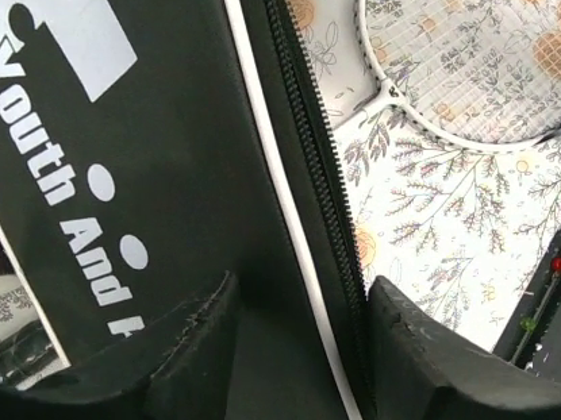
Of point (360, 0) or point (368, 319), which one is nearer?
point (368, 319)

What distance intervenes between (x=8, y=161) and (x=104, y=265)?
0.165 feet

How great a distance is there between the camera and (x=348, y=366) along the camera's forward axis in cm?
13.2

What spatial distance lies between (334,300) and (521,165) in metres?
0.294

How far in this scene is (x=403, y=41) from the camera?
1.241 feet

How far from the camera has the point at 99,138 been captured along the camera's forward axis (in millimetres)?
153

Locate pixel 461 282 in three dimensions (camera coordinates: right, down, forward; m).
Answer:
(0.122, 0.049, 0.348)

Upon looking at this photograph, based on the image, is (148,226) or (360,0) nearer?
(148,226)

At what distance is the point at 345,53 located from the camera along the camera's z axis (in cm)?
37.1

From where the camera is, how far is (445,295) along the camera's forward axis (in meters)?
0.345

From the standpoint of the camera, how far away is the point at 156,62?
13.0 centimetres

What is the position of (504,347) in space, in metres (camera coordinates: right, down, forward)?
(0.151, 0.093, 0.345)

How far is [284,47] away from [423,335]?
0.070 meters

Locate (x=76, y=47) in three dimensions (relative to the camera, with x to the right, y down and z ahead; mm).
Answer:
(-54, -43, 144)

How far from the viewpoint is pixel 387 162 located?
359mm

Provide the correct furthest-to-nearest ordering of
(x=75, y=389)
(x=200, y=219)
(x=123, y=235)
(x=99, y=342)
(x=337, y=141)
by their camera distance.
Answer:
(x=337, y=141) → (x=99, y=342) → (x=123, y=235) → (x=200, y=219) → (x=75, y=389)

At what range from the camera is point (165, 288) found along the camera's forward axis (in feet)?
0.531

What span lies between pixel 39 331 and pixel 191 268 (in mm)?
205

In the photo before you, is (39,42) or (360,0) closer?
(39,42)

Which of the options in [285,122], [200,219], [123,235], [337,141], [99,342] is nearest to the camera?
[285,122]

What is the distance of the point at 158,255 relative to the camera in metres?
0.159

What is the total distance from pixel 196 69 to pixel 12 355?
0.844 ft

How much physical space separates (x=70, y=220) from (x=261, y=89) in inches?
3.64
